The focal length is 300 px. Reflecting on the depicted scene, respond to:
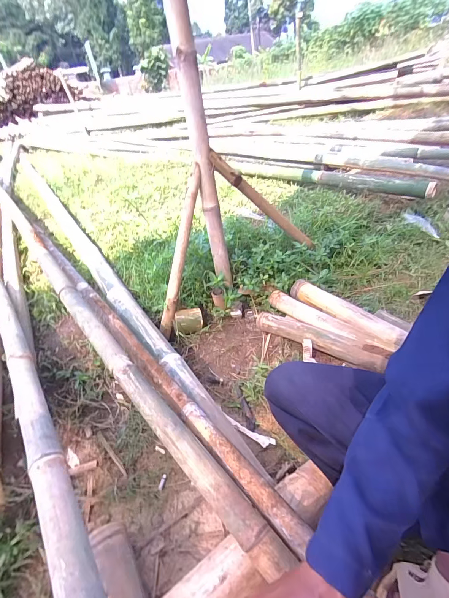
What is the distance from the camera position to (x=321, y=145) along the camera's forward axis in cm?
221.1

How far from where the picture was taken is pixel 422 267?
115.4 cm

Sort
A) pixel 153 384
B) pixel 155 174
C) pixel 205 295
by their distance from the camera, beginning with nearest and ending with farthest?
pixel 153 384 < pixel 205 295 < pixel 155 174

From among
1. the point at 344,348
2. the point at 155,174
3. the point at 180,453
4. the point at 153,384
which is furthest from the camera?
the point at 155,174

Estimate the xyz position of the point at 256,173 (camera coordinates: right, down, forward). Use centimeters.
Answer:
(20.7, -81.0, 191.9)

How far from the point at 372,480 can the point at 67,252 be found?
1.53 meters

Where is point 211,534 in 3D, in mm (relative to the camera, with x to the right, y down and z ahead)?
(-26, 472, 585)

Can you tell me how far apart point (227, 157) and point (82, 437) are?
2.03 meters

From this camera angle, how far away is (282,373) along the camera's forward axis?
0.57 metres

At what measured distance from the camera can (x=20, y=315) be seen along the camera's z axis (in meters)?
1.04

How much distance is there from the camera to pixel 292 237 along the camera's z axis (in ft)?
3.87

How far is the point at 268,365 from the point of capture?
0.90m

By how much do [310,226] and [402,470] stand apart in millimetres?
1109

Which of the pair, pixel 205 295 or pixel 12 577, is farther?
pixel 205 295

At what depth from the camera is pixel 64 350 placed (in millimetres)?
1003

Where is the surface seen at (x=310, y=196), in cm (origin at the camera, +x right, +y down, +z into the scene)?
(46.4, -54.7, 158.2)

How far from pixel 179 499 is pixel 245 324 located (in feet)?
1.89

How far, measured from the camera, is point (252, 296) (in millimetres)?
1120

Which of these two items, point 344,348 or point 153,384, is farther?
point 344,348

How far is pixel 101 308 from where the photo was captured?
0.94 m

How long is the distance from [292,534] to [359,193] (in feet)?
4.92

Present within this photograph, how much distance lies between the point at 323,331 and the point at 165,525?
24.16 inches

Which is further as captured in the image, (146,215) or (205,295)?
(146,215)
